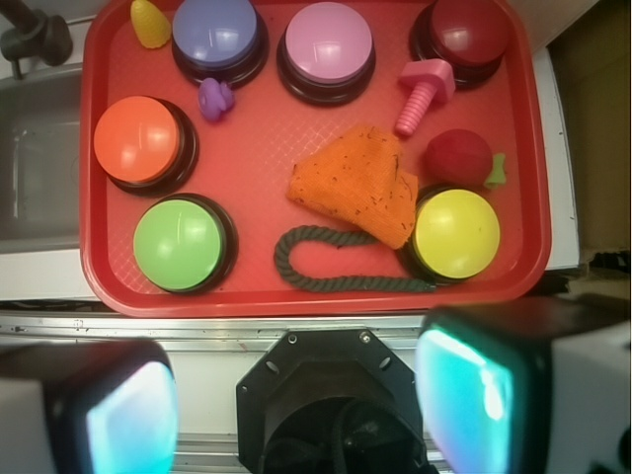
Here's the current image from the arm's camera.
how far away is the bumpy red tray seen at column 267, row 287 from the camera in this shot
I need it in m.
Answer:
Approximately 0.289 m.
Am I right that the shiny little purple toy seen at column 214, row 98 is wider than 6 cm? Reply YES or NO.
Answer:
NO.
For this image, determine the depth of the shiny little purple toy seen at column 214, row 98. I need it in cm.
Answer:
Approximately 27.3 cm.
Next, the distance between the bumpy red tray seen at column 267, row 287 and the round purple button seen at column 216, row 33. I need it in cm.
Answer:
Approximately 21.8 cm.
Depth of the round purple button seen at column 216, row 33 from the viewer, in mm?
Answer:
Approximately 258 mm.
